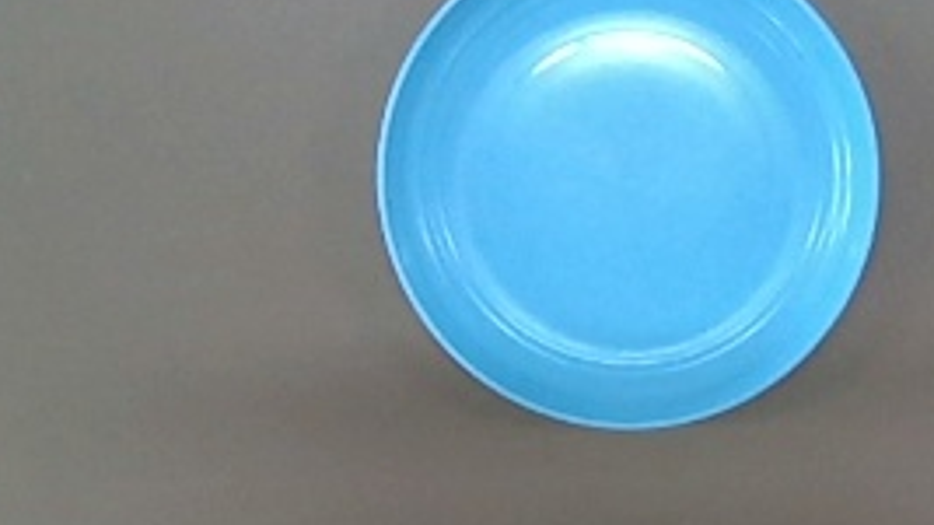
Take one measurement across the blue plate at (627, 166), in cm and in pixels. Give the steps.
Actual size ≈ 19.6 cm
Edge pixels: (379, 178), (876, 178)
Size in pixels = 876 - 379 = 497 px
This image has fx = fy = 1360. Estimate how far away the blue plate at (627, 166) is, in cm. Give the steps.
Depth = focal length · actual size / size in pixels = 1360 · 19.6 / 497 = 53.6 cm
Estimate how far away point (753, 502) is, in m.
0.59
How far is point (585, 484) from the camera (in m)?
0.59
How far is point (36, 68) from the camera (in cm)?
55.0
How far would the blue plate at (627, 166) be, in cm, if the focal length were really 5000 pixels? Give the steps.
Depth = focal length · actual size / size in pixels = 5000 · 19.6 / 497 = 197.2 cm
